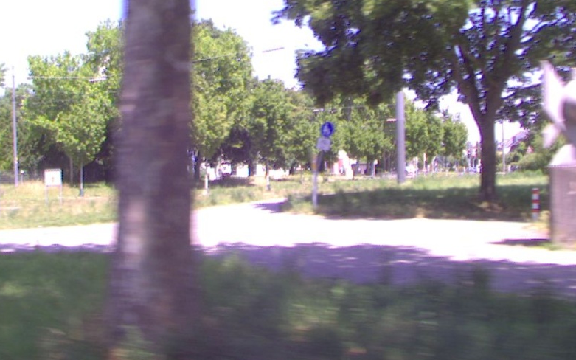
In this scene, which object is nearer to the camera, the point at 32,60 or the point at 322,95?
the point at 322,95

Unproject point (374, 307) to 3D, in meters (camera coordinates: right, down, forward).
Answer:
(0.78, 1.13, 6.66)

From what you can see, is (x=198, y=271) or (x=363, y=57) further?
(x=363, y=57)

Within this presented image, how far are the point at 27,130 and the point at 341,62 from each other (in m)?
52.0

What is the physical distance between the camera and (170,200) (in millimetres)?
4754

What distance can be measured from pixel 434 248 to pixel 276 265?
133 inches

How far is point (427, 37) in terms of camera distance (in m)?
19.9

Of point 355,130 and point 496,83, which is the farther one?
point 355,130

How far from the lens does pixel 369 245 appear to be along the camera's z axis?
14.9m

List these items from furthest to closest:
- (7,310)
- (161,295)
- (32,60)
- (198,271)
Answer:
(32,60)
(7,310)
(198,271)
(161,295)

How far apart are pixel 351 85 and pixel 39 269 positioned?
1784 centimetres

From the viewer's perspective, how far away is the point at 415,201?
25855 mm

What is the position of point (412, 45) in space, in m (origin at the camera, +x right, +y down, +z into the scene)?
(3.39, -3.53, 19.99)

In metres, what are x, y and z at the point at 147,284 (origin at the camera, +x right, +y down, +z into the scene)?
(-0.92, 0.66, 4.71)

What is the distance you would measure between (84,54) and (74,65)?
5979mm

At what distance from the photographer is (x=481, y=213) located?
74.9 ft

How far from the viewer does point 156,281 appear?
4.72 metres

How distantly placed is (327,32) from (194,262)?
19.2 metres

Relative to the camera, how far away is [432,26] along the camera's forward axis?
65.5 feet

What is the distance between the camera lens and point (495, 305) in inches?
289

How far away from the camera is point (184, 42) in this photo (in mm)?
4847

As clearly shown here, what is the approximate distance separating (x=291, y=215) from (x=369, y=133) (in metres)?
58.2

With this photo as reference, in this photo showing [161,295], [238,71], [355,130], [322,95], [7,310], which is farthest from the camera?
[355,130]
